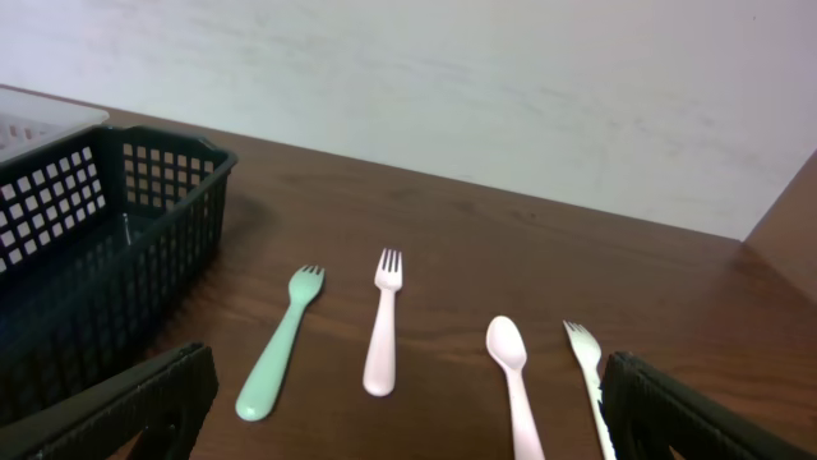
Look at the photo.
Q1. remaining fingertip advance to the white spoon at [503, 339]?
A1. 19.9 centimetres.

Q2. If we only count the gripper's forward direction, how far is the mint fork at [262, 385] from the fingertips?
A2. 12.5 centimetres.

Q3. Lateral offset direction of the mint fork at [262, 385] relative to the TCP: left or right?
A3. Left.

Q4. The black basket at [111, 196], relative to the gripper: left side or right side?
A4. Left.

Q5. What's the approach-axis offset to the black basket at [111, 196] from the fingertips?
A5. 27.2 centimetres.

Q6. Left/right offset of the white spoon at [503, 339] with respect to the end effector?
A6. 8.0 centimetres right.

